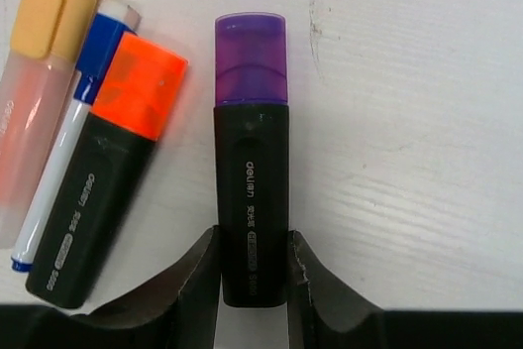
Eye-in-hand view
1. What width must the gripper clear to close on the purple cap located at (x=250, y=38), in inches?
0.9in.
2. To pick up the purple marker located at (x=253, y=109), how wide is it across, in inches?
1.0in.
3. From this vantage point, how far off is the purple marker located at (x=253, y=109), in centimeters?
12.9cm.
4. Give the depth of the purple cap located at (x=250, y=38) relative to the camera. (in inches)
5.0in.
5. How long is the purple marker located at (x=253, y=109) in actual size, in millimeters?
101mm.
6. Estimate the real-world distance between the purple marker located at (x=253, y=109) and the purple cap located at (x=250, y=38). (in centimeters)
2.3cm.
